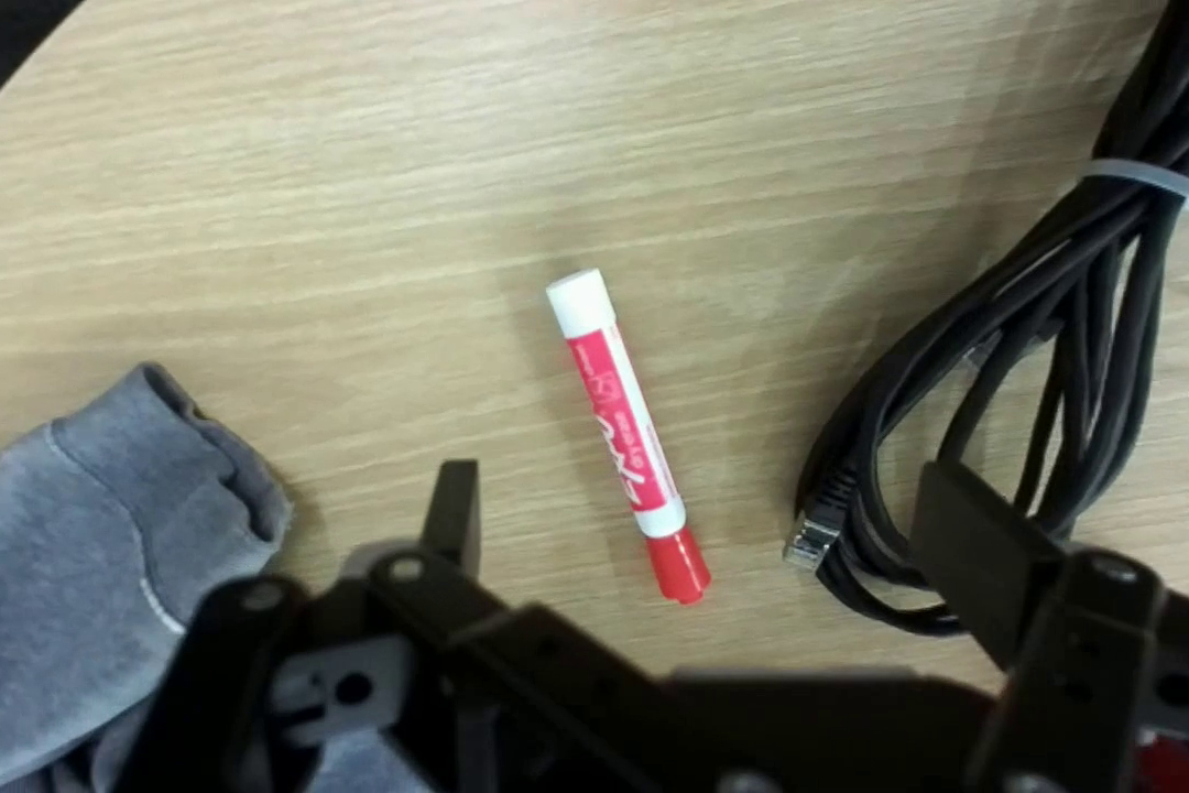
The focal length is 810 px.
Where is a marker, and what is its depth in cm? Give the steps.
Position in the image: (628, 428)
Opposite edges: (570, 276), (696, 602)
Span in pixels = sqrt((696 - 570)^2 + (602 - 276)^2) = 350 px
Real span: about 12.2 cm
Depth = focal length * real span / span in pixels = 810 * 12.2 / 350 = 28.2 cm
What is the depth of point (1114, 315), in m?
0.239
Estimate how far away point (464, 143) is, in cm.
25.8
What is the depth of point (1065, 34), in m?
0.242
